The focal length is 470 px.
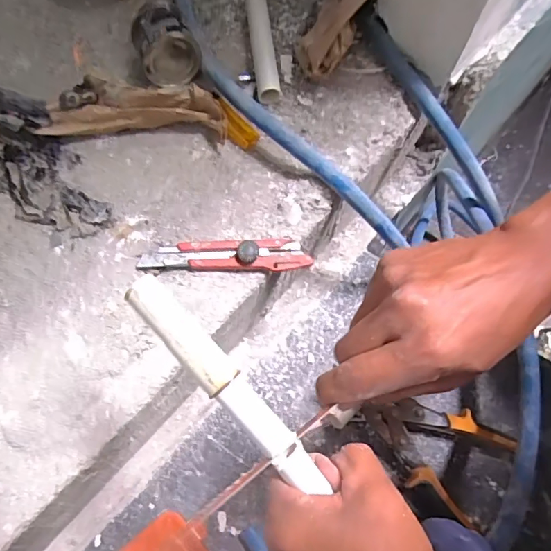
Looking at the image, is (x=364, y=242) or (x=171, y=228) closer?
(x=171, y=228)

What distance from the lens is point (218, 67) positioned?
1.787 feet

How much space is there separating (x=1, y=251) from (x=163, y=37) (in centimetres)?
28.0

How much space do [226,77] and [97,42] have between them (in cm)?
18.8

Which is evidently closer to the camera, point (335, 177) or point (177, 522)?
point (177, 522)

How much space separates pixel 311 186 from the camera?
52.0 cm

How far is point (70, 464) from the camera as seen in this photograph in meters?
0.379

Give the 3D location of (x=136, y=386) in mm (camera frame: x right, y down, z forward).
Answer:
(-129, 103, 420)

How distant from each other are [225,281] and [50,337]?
0.174 m

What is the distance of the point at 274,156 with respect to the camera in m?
0.545

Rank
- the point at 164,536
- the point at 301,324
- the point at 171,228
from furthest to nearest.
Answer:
the point at 301,324 > the point at 171,228 > the point at 164,536

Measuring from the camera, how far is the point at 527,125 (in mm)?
1382

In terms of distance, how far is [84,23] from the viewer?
60.5cm

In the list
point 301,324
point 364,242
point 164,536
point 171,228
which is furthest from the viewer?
point 364,242

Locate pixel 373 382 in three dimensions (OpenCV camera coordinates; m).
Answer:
(0.054, 0.060, 0.260)

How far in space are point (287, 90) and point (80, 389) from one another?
1.346ft

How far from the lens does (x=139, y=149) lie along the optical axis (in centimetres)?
52.7

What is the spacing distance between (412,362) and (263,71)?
0.458 m

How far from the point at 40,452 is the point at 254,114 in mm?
393

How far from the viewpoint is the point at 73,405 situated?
0.394m

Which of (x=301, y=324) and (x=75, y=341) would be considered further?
(x=301, y=324)

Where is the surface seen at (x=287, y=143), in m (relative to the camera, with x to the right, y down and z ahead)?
(0.011, -0.136, 0.510)

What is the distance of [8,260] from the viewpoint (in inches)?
17.83
